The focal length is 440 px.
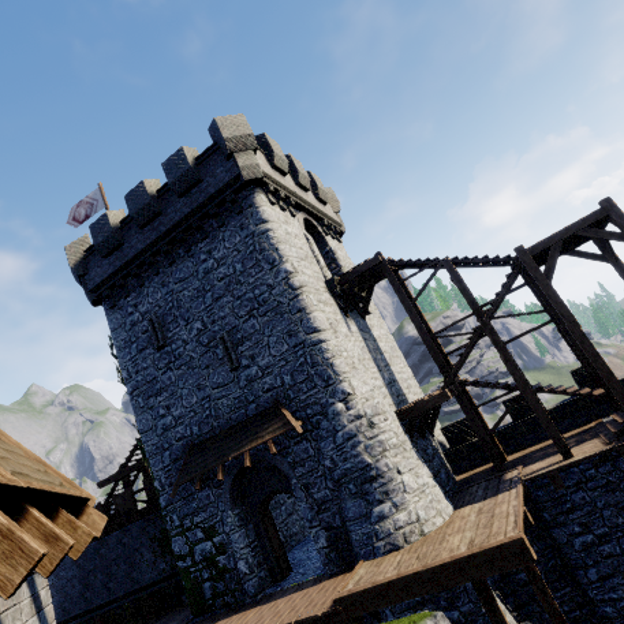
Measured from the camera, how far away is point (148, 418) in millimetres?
19101

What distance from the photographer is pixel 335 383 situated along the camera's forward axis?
15666 millimetres

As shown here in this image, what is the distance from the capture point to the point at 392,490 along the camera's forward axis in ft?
47.6

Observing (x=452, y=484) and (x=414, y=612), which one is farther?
(x=452, y=484)

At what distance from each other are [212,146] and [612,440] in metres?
18.0

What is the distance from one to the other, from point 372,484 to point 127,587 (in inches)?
559

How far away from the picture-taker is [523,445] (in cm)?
1957

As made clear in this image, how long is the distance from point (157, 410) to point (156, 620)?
913cm

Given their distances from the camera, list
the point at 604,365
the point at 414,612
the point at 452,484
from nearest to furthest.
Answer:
the point at 414,612 → the point at 604,365 → the point at 452,484

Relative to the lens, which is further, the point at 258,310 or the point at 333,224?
the point at 333,224

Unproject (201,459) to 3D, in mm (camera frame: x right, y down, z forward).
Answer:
(-4329, 5601, 17279)

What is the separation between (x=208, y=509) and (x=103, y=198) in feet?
55.0

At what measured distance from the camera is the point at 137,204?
747 inches

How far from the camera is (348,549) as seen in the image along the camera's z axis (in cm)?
1515

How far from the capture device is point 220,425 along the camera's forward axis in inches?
690

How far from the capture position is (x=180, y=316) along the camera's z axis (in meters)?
18.8

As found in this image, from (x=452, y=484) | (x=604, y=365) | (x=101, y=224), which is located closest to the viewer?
(x=604, y=365)

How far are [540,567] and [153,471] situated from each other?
14321 millimetres

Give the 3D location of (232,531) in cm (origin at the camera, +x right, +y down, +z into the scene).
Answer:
(-297, 796, 1674)

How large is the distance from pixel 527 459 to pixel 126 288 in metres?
18.3

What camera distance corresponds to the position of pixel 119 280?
19974mm

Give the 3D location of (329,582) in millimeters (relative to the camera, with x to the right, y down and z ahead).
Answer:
(483, 8271, 14473)

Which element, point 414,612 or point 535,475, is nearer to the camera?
point 414,612
